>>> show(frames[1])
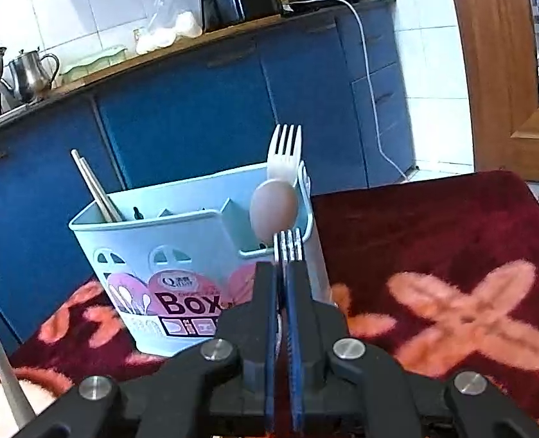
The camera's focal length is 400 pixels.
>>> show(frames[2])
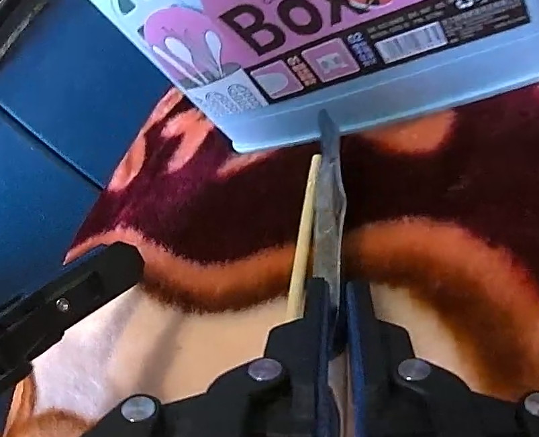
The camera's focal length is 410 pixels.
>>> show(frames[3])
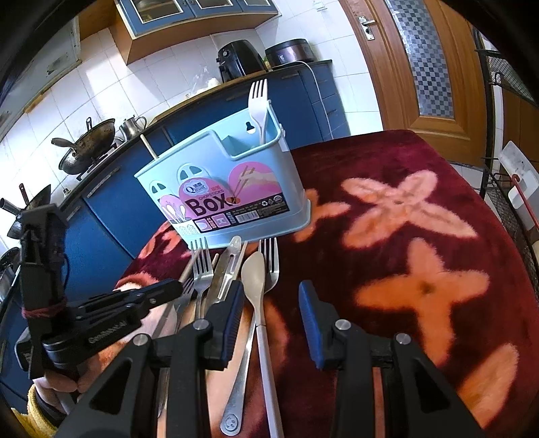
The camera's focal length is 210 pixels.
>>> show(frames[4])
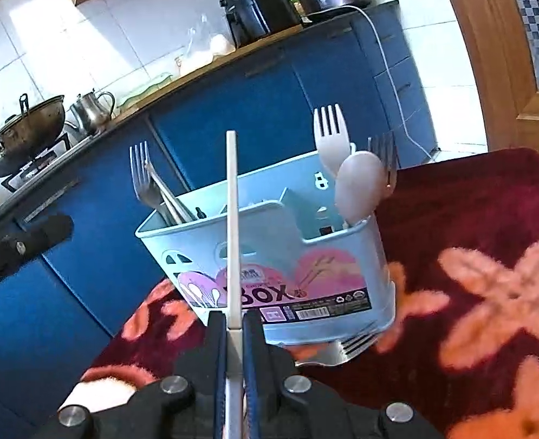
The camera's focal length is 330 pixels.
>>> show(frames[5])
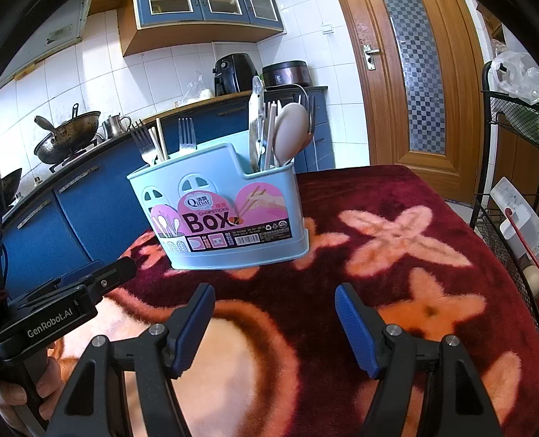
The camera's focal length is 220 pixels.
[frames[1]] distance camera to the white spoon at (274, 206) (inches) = 9
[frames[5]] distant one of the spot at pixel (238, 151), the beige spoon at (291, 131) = spot at pixel (238, 151)
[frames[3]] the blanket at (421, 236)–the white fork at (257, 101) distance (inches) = 8
